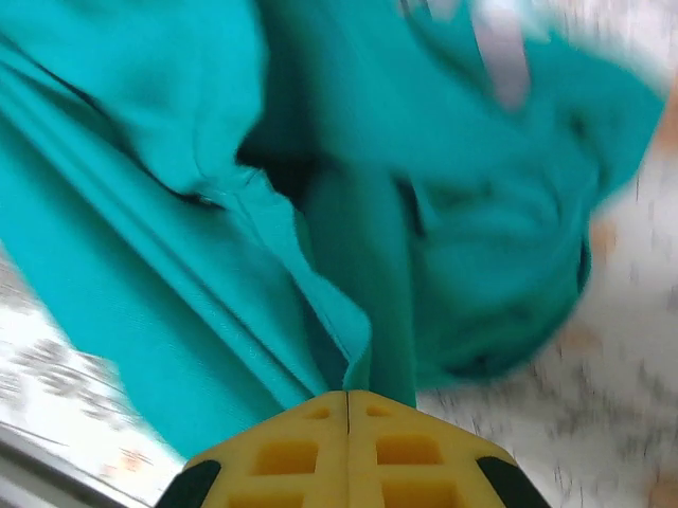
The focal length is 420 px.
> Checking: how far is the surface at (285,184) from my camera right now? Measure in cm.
~19.8 cm
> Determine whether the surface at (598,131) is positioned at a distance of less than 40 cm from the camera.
yep
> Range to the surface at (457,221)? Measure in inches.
~7.3 in
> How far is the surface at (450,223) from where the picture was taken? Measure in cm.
~18.6 cm
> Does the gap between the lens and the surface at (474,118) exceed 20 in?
nope
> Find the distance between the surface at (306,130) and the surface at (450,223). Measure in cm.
~8.2 cm
